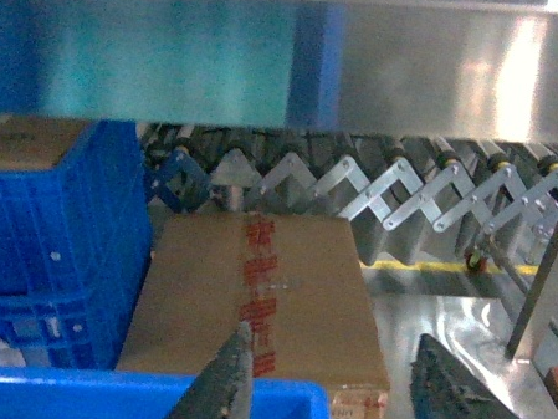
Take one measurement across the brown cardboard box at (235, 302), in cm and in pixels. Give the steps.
Actual size ~ 40.6 cm
Edges: (149, 273), (380, 352)
Size in pixels = sqrt((380 - 149)**2 + (352 - 273)**2) = 244 px
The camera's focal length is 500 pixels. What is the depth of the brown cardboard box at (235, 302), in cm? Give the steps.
Depth = focal length * actual size / size in pixels = 500 * 40.6 / 244 = 83.2 cm
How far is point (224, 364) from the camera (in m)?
0.086
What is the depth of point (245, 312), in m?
0.789
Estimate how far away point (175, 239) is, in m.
0.946
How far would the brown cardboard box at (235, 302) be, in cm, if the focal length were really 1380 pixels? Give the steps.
Depth = focal length * actual size / size in pixels = 1380 * 40.6 / 244 = 229.6 cm
